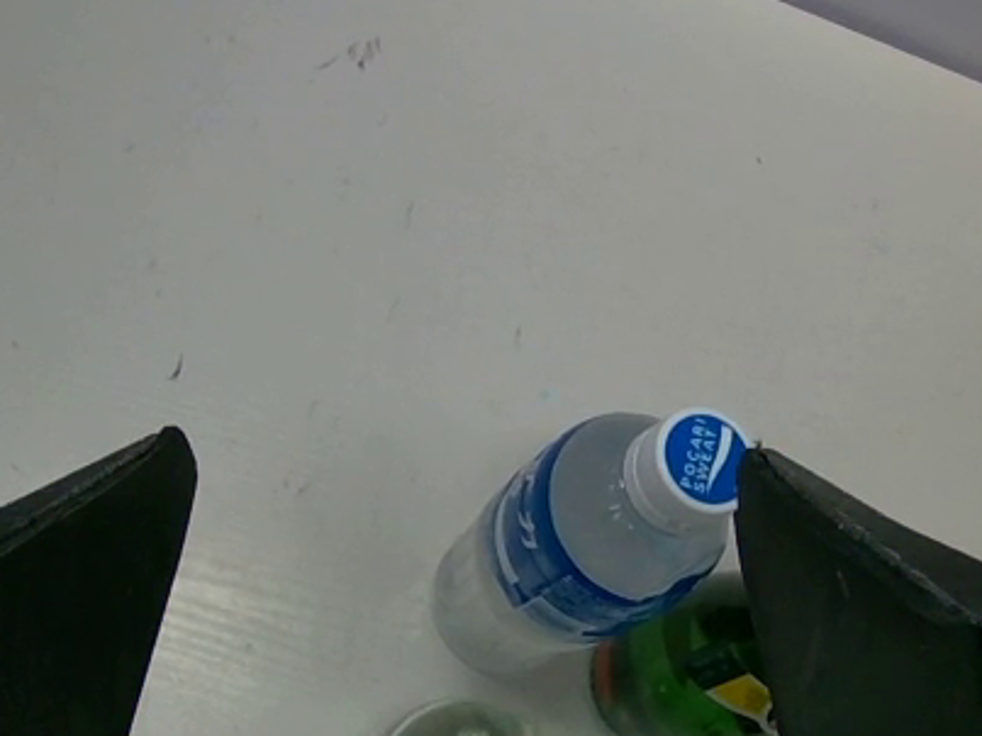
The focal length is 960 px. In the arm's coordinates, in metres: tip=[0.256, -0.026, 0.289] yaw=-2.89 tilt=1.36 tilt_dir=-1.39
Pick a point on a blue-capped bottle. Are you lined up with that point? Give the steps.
Blue-capped bottle: pixel (607, 527)
Spot straight below the gripper: (287, 690)
Gap right in the picture ≈ 0.071 m
Gap up in the picture ≈ 0.026 m
Picture right, in the arm's axes = (cos(yaw), sin(yaw)) = (cos(-2.89), sin(-2.89)) = (-0.969, -0.249)
Picture up, in the arm's axes = (-sin(yaw), cos(yaw)) = (0.249, -0.969)
Move = gap right × picture right + gap up × picture up = 0.071 × (-0.969, -0.249) + 0.026 × (0.249, -0.969) = (-0.062, -0.043) m
Goal = tip + move = (0.256, -0.026) + (-0.062, -0.043) = (0.194, -0.069) m
Distance to move = √((-0.062)² + (-0.043)²) = 0.075 m
Lined up (within 0.02 m)? 0.075 ≥ 0.02, so no
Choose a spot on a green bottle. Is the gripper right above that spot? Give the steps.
Green bottle: pixel (678, 686)
Spot straight below the gripper: (287, 690)
Gap right in the picture ≈ 0.132 m
Gap up in the picture ≈ -0.004 m
Picture right, in the arm's axes = (cos(yaw), sin(yaw)) = (cos(-2.89), sin(-2.89)) = (-0.969, -0.249)
Picture up, in the arm's axes = (-sin(yaw), cos(yaw)) = (0.249, -0.969)
Move = gap right × picture right + gap up × picture up = 0.132 × (-0.969, -0.249) + (-0.004) × (0.249, -0.969) = (-0.129, -0.029) m
Goal = tip + move = (0.256, -0.026) + (-0.129, -0.029) = (0.127, -0.055) m
Distance to move = √((-0.129)² + (-0.029)²) = 0.132 m
Lined up (within 0.02 m)? 0.132 ≥ 0.02, so no
